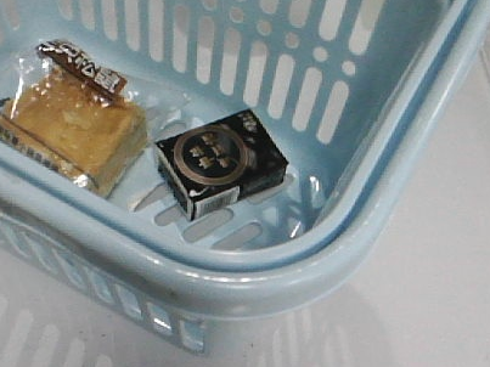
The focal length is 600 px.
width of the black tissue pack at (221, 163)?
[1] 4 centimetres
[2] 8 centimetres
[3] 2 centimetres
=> 2
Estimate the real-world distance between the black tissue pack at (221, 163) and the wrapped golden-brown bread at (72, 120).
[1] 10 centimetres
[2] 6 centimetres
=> 1
